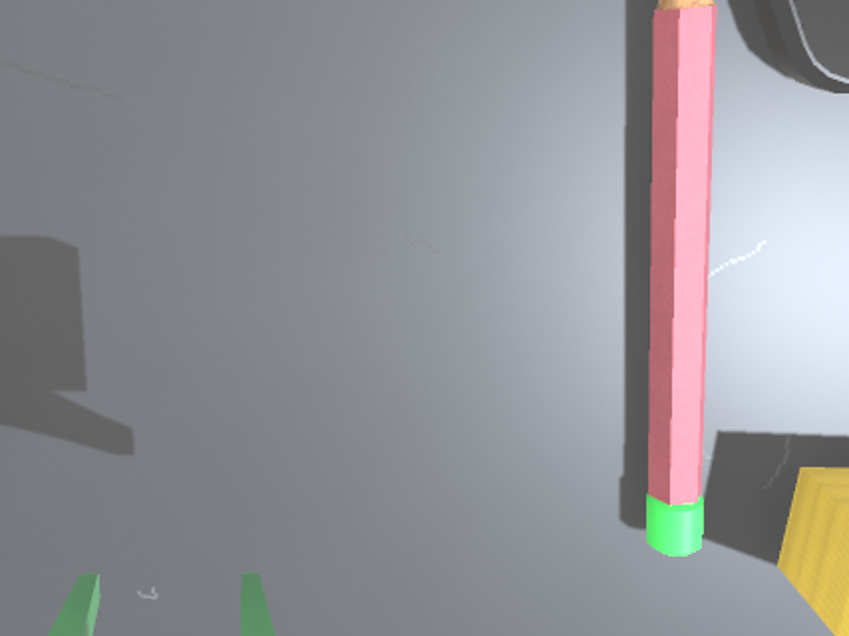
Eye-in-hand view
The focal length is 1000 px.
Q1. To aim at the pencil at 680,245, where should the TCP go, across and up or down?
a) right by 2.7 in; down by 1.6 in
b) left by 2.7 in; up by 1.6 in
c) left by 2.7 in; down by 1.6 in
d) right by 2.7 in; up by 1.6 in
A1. d)

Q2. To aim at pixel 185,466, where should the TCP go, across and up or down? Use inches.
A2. Right by 0.0 in; up by 0.1 in.

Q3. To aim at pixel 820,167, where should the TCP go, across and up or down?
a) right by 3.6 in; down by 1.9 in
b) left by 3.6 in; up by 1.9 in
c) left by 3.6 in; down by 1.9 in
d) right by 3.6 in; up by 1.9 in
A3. d)

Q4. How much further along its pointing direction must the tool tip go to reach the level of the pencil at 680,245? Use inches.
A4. 0.7 in.

